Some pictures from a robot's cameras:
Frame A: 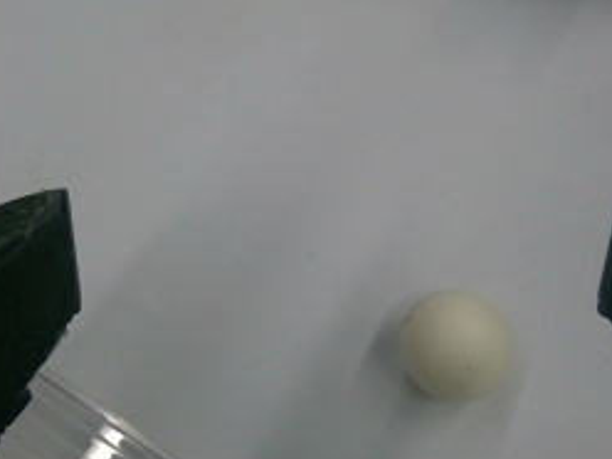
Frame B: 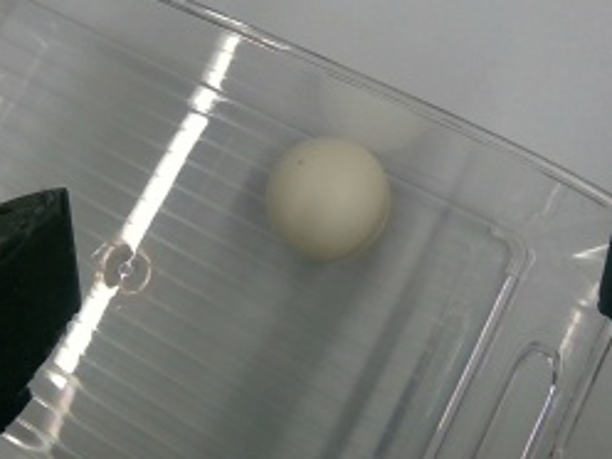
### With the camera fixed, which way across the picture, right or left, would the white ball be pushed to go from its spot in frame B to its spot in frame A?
right

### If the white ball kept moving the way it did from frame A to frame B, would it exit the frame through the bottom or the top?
the top

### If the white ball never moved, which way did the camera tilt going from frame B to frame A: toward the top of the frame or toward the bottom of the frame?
toward the top of the frame

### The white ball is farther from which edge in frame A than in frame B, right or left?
left

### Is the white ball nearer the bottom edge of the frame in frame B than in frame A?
no

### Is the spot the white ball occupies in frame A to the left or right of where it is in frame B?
right

